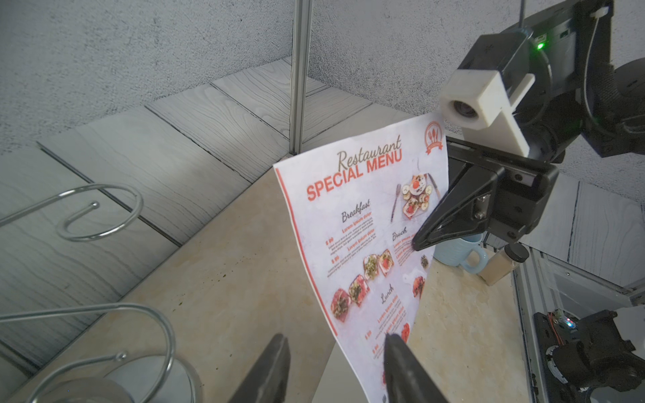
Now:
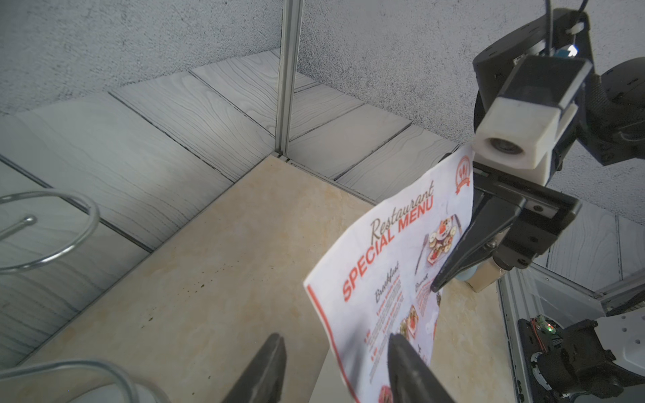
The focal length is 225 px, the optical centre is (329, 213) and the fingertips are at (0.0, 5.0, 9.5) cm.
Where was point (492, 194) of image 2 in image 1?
[473, 164]
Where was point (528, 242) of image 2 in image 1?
[514, 213]
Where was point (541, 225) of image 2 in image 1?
[521, 193]
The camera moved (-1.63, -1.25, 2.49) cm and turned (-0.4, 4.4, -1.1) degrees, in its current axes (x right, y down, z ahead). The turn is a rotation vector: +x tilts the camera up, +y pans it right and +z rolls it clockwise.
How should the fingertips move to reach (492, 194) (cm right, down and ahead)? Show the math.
Same point in image 1: (473, 164)
Lens distortion: small
Corrected for the turn = (473, 164) rotated by (0.4, -4.4, 1.1) degrees = (451, 167)
Disparity in x = 451 − 492 = -41 px
Pixels from centre = 451 − 329 = 122 px
Depth = (focal length × move right − pixels from centre × move ahead) / disparity = (225 × (-1.63) − 122 × 2.49) / (-41) = (-366.75 − 303.78) / (-41) = -670.53 / (-41) = 16.4 cm
Right of the camera = (x − centre x) × depth / focal length = (492 − 329) × 16.4 / 225 = 11.9 cm
Down from the camera = (y − centre y) × depth / focal length = (194 − 213) × 16.4 / 225 = -1.4 cm
Offset = (right, down, depth) − fingertips = (11.9, -1.4, 16.4) − (0.0, 5.0, 9.5) = (11.9, -6.4, 6.9) cm
If I closed now, would that point be between the fingertips? no
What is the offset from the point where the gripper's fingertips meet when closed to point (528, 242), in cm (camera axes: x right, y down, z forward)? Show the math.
Same point in image 1: (514, 213)
Lens distortion: small
Corrected for the turn = (514, 213) rotated by (0.4, -4.4, 1.1) degrees = (487, 215)
Disparity in x = 487 − 528 = -41 px
Pixels from centre = 487 − 329 = 158 px
Depth = (focal length × move right − pixels from centre × move ahead) / disparity = (225 × (-1.63) − 158 × 2.49) / (-41) = (-366.75 − 393.42) / (-41) = -760.17 / (-41) = 18.5 cm
Right of the camera ≈ 16.4 cm
Down from the camera ≈ 2.2 cm
Offset = (right, down, depth) − fingertips = (16.4, 2.2, 18.5) − (0.0, 5.0, 9.5) = (16.4, -2.8, 9.0) cm
If I closed now, would that point be between the fingertips? no
